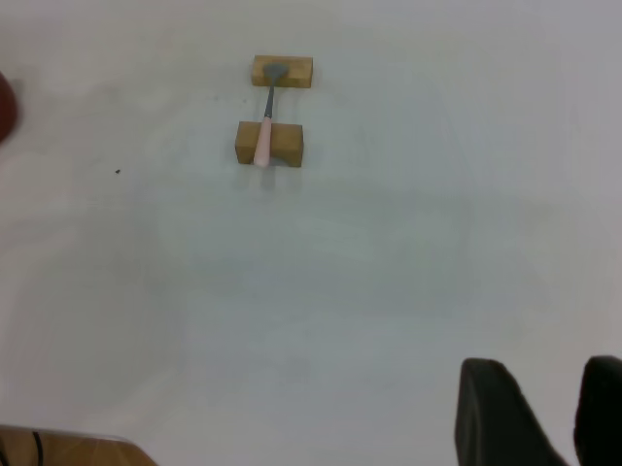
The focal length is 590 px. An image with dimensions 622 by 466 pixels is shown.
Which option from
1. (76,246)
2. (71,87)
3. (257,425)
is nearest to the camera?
(257,425)

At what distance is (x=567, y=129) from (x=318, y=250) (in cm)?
27.8

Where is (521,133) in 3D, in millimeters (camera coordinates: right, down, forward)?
(210, -102, 581)

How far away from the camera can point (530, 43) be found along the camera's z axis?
0.640m

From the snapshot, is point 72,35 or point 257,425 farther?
point 72,35

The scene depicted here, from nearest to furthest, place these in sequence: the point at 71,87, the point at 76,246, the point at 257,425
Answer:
the point at 257,425 → the point at 76,246 → the point at 71,87

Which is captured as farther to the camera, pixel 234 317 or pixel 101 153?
pixel 101 153

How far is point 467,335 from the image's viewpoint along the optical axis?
48.0 cm

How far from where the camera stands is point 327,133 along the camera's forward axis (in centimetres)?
58.3

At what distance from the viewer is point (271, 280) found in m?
0.507

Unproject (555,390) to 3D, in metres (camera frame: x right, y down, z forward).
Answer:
(0.192, 0.118, 0.458)

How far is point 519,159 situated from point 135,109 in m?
0.380

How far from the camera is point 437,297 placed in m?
0.497

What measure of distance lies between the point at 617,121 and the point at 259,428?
45.1 cm

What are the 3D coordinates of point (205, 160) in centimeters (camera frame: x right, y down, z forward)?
(-9.6, -7.5, 56.9)

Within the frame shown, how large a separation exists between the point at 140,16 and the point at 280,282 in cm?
36.6

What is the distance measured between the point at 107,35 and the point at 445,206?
41.0 centimetres

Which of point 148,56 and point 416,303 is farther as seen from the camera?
point 148,56

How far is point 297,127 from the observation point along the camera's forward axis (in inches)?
21.85

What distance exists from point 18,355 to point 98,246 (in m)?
0.110

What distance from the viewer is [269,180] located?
558 mm

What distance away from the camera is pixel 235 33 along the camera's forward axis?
652 millimetres

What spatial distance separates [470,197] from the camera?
0.545m
